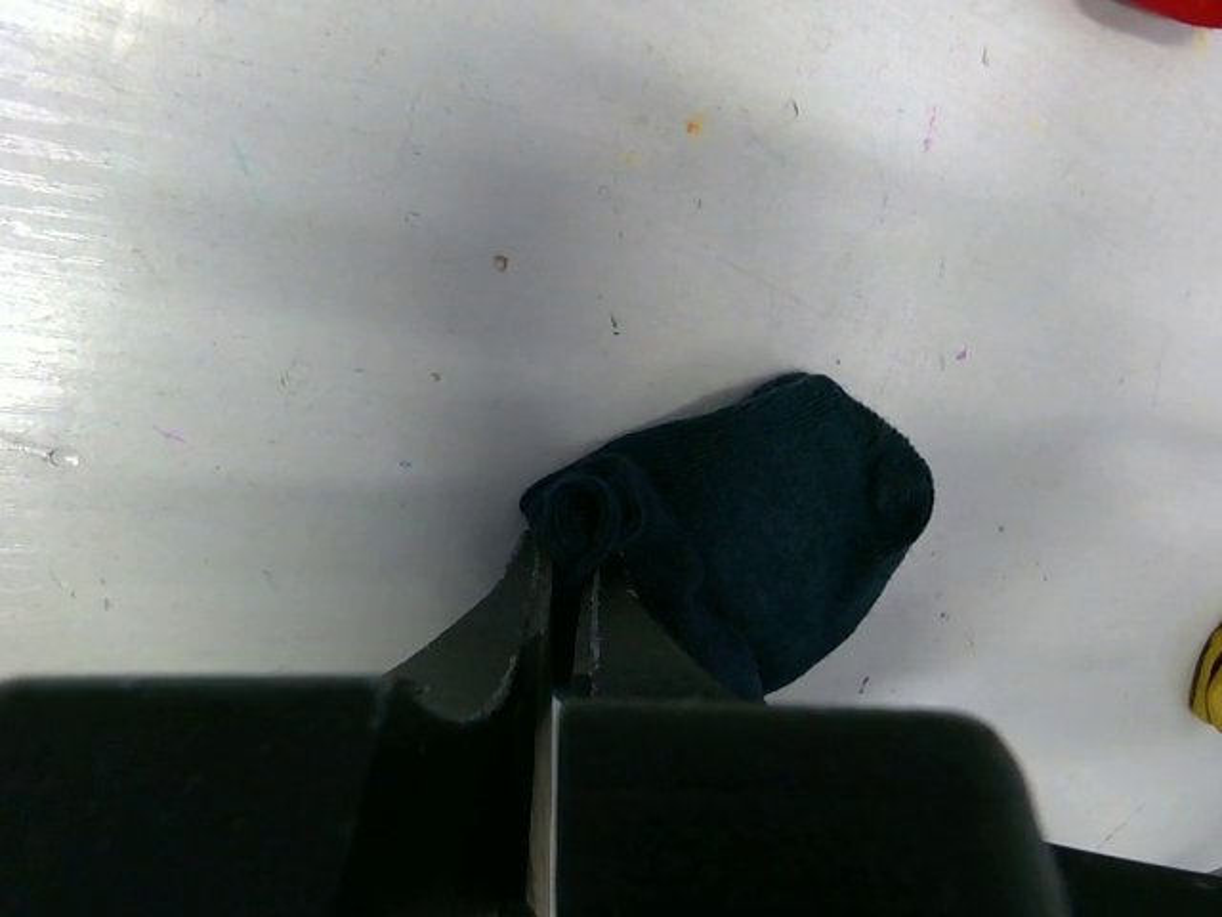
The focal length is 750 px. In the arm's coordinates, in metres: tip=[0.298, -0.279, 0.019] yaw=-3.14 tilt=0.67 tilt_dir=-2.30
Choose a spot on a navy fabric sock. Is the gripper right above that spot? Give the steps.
Navy fabric sock: pixel (760, 516)
Where the gripper would land: (558, 530)
Gap right in the image ≈ 0.045 m
Gap up in the image ≈ -0.001 m
Image right, in the arm's axes = (cos(yaw), sin(yaw)) = (cos(-3.14), sin(-3.14)) = (-1.000, -0.002)
Image up, in the arm's axes = (-sin(yaw), cos(yaw)) = (0.002, -1.000)
Move = gap right × image right + gap up × image up = 0.045 × (-1.000, -0.002) + (-0.001) × (0.002, -1.000) = (-0.045, 0.001) m
Target = tip + move = (0.298, -0.279) + (-0.045, 0.001) = (0.253, -0.278) m
Length of the move = √((-0.045)² + 0.001²) = 0.045 m
Lined up (within 0.02 m)? 0.045 ≥ 0.02, so no
